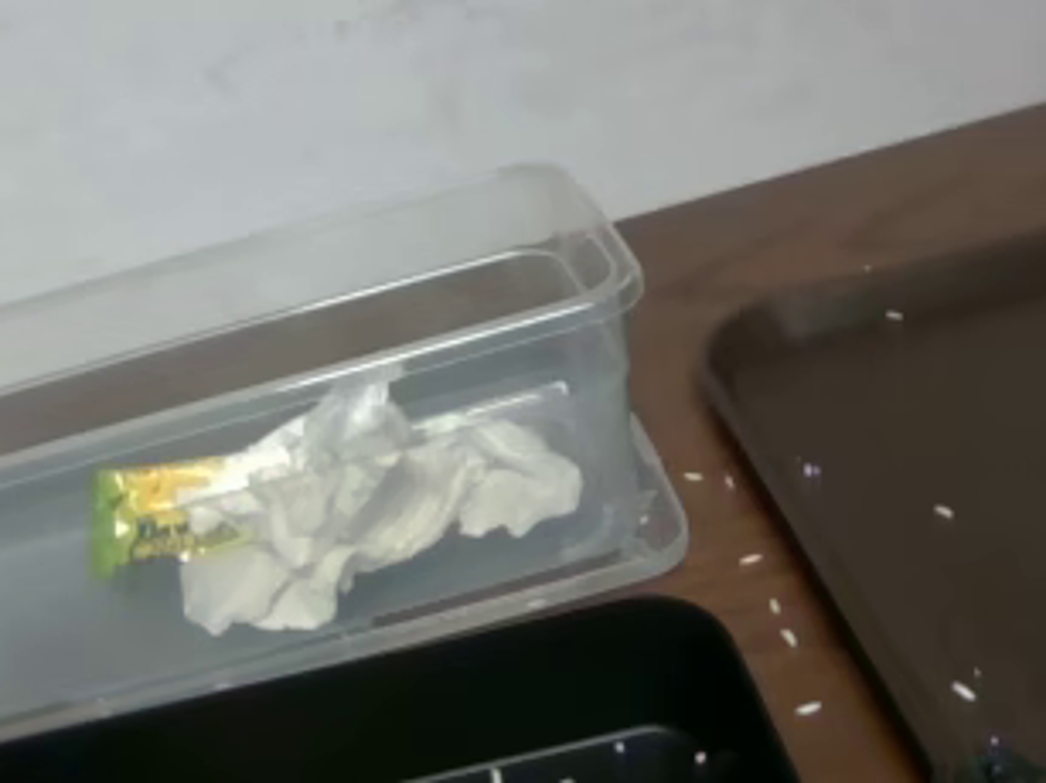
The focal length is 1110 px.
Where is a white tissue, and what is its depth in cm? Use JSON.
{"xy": [356, 485], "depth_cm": 35.4}
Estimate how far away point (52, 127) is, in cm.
56.3
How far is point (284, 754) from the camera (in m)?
0.31
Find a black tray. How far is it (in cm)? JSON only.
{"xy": [604, 699], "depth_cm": 30.7}
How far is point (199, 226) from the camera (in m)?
0.60
